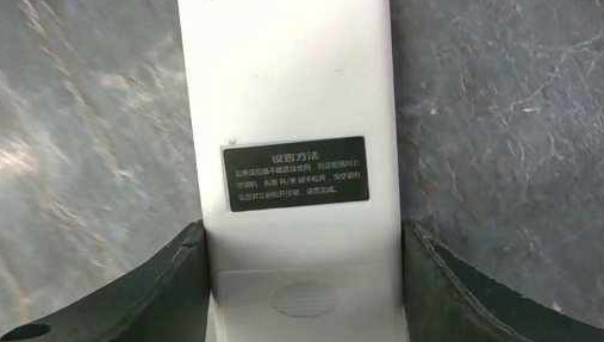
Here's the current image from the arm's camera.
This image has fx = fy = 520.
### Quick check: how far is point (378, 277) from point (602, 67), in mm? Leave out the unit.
87

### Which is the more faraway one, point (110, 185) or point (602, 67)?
point (110, 185)

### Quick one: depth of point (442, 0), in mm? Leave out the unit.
151

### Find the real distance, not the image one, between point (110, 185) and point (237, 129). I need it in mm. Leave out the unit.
71

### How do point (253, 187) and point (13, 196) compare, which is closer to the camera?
point (253, 187)

